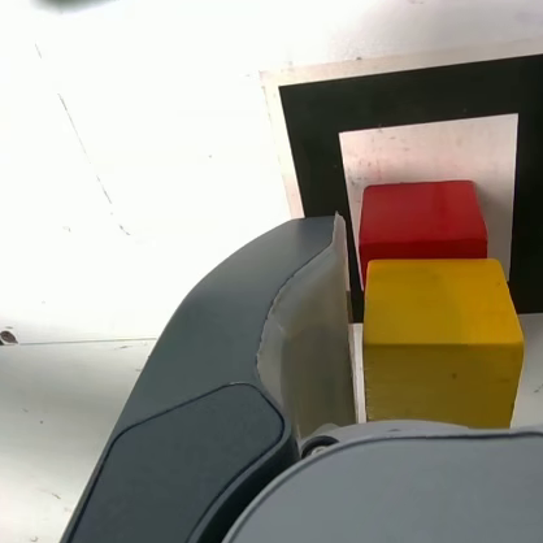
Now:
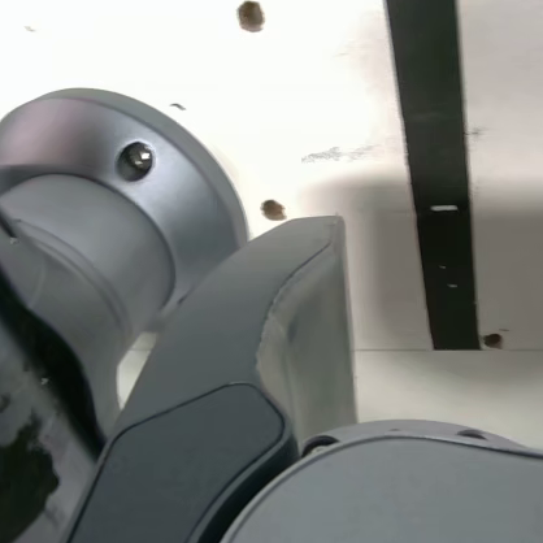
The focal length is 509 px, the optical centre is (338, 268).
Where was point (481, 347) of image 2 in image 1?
[2, 343]
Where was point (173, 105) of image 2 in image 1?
out of view
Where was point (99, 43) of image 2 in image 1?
out of view
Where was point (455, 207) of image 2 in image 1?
out of view
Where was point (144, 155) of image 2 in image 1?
out of view
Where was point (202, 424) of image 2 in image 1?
on the gripper
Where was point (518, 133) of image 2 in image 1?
out of view
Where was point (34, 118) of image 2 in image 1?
out of view
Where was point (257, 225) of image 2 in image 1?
out of view
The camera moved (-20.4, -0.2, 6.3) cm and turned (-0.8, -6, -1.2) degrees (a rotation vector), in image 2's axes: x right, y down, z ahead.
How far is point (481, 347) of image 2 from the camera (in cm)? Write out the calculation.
Match in image 1: (2, 343)
Lens distortion: small
Without the rotation = (2, 343) rotated by (0.8, 6, 1.2) degrees = (73, 325)
Disparity in x = 73 - 481 = -408 px
Pixels from centre = 73 - 338 = -265 px
Depth = (focal length * move right - pixels from centre * move ahead) / disparity = (509 * (-20.4) - (-265) * 6.3) / (-408) = (-10383.6 - (-1669.5)) / (-408) = -8714.1 / (-408) = 21.4 cm
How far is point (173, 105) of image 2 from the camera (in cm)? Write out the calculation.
Match in image 1: out of view, so can't triangulate
Depth: about 17.3 cm
